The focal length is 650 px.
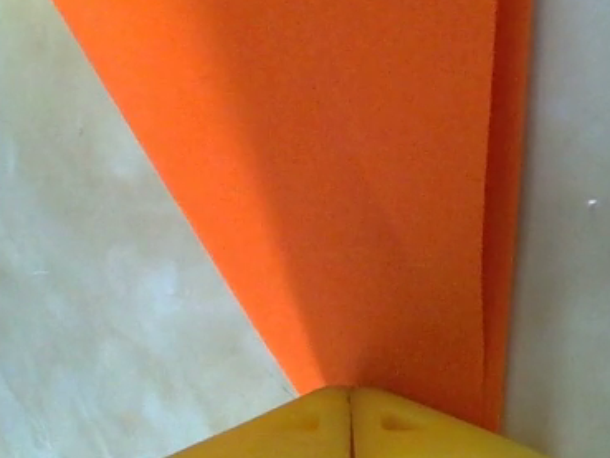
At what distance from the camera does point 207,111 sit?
0.10 metres

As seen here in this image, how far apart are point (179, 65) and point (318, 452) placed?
2.46 inches

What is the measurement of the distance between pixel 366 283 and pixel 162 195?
46 mm

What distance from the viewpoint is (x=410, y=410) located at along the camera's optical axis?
0.08 metres

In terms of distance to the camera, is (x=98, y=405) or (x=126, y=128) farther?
(x=98, y=405)

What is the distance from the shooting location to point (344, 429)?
0.08 metres

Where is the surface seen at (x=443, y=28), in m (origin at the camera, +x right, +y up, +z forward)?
(0.016, 0.023, 0.074)

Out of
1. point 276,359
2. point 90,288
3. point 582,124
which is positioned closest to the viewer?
point 582,124

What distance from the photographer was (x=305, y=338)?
0.326ft

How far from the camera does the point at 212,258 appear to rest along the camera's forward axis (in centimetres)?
11.1

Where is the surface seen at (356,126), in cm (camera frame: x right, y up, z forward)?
(0.7, 1.3, 8.4)

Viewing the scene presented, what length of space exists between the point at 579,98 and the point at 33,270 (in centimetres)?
12.9

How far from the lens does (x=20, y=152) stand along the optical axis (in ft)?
0.49

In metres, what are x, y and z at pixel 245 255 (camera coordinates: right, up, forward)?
(-0.009, -0.004, 0.104)

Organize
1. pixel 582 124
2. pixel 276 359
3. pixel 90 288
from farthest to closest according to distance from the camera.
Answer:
1. pixel 90 288
2. pixel 276 359
3. pixel 582 124

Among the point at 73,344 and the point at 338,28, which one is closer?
the point at 338,28

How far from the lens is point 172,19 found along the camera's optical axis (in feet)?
0.33

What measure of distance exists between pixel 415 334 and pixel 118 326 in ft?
0.23

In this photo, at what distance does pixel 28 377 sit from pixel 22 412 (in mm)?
12

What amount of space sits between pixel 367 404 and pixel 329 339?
1.3cm

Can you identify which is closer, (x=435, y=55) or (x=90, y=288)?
(x=435, y=55)

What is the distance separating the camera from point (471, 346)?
0.08 metres

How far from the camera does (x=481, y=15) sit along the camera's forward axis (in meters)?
0.07
